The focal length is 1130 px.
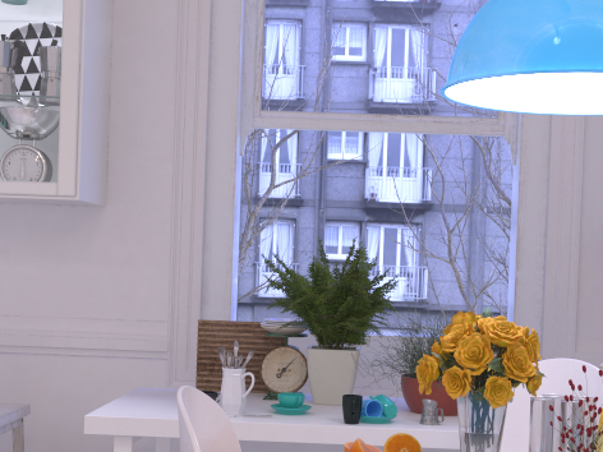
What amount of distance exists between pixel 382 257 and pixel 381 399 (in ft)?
14.0

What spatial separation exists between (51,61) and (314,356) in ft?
4.24

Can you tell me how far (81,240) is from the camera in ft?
13.5

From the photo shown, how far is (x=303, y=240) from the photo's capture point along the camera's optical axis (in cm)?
742

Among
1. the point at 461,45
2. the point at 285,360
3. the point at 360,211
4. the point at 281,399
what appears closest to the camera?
the point at 461,45

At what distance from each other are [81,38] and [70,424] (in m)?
1.38

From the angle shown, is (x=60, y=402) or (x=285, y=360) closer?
(x=285, y=360)

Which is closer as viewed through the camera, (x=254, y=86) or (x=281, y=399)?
(x=281, y=399)

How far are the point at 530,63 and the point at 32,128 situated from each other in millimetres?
2103

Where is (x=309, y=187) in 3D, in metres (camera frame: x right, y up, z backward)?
(0.05, 0.25, -7.43)

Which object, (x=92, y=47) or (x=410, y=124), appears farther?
(x=410, y=124)

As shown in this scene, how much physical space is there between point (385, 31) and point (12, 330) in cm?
175

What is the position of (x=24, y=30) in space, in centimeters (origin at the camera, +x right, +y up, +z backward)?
(-90, 63, -375)

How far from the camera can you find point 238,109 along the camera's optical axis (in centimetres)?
414

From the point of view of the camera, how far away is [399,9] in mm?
4226

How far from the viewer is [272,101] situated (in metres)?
4.24

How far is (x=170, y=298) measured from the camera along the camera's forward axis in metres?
4.07

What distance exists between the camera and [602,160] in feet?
13.2

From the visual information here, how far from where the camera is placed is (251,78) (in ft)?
13.9

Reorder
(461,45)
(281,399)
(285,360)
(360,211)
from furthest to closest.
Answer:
(360,211), (285,360), (281,399), (461,45)

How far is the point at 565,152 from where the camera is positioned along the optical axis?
13.2 feet

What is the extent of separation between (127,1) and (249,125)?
2.03ft

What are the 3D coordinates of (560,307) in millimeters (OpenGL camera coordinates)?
(921, -289, -4002)
